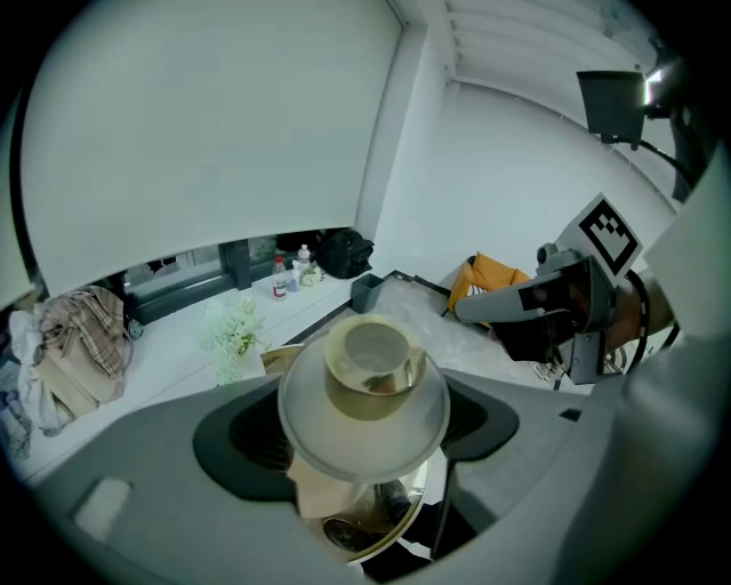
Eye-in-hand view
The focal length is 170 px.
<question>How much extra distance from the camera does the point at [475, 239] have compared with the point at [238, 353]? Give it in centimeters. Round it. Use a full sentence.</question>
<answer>The depth gap between the point at [238, 353] and the farther point at [475, 239] is 152 cm.</answer>
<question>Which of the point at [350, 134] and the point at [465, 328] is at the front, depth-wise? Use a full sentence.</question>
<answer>Between the point at [350, 134] and the point at [465, 328], the one closer to the camera is the point at [350, 134].</answer>
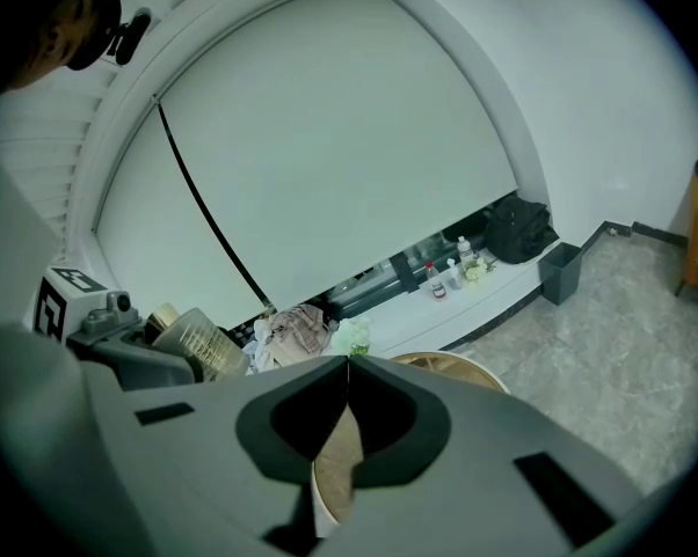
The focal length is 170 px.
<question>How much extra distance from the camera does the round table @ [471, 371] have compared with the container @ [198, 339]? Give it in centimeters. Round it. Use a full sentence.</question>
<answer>The depth gap between the container @ [198, 339] and the farther round table @ [471, 371] is 34 cm.</answer>
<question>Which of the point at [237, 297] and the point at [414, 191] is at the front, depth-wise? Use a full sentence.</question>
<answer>Between the point at [237, 297] and the point at [414, 191], the one closer to the camera is the point at [414, 191].</answer>
